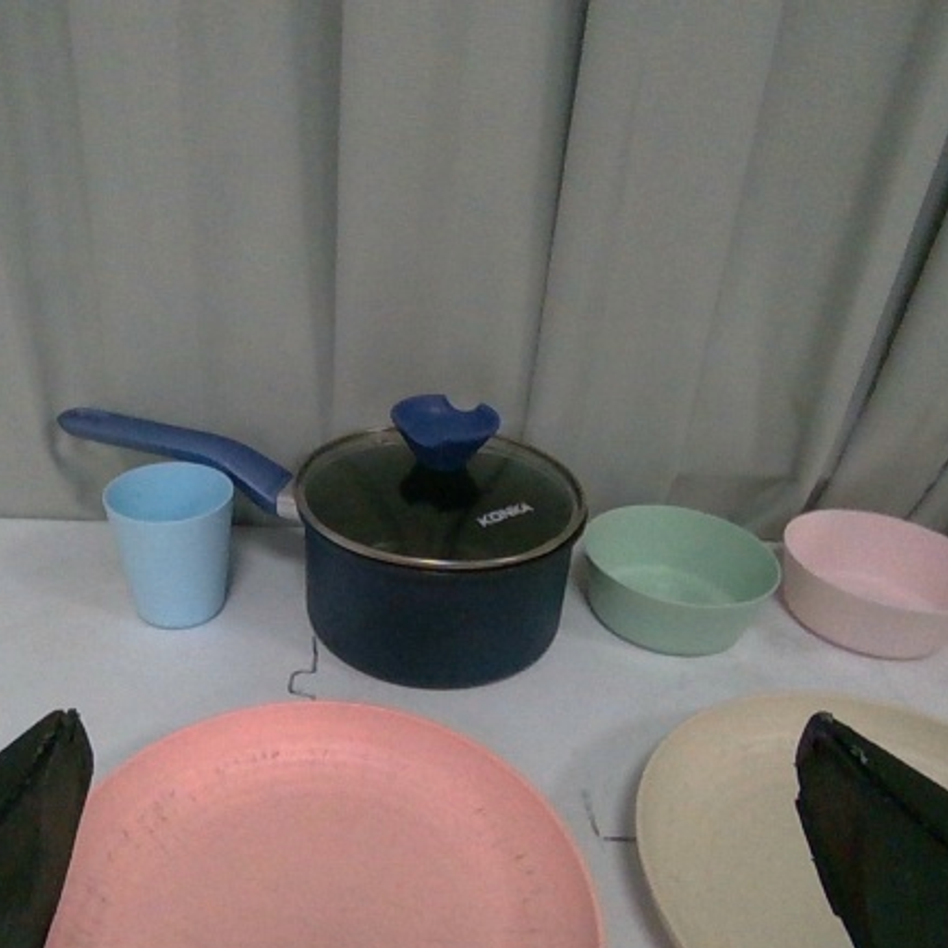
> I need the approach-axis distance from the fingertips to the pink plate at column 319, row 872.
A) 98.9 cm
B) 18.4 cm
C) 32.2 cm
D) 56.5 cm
B)
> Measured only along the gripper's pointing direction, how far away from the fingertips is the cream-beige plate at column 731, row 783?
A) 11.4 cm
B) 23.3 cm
B)
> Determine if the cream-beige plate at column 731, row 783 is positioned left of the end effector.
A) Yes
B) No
B)
